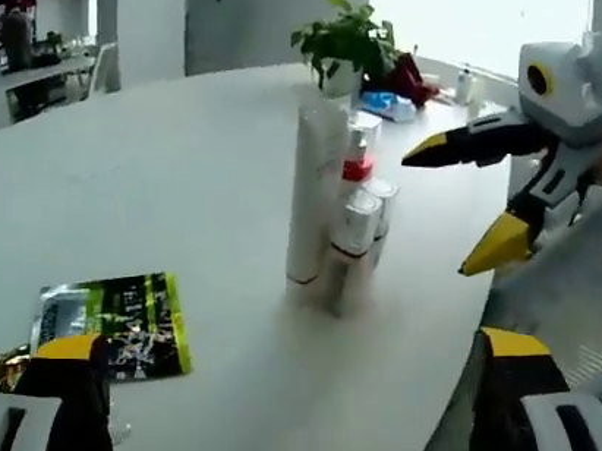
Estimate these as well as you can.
> Estimate how far from the lens the spot at (397, 180) is. (in metres)
approx. 0.521 metres
> Need to know if the tube near (315, 192) is further from the camera than the spot at (182, 75). (Y/N)
N
> Where along the depth axis is the spot at (342, 324), counting from the camera, in metres?
approx. 0.280 metres
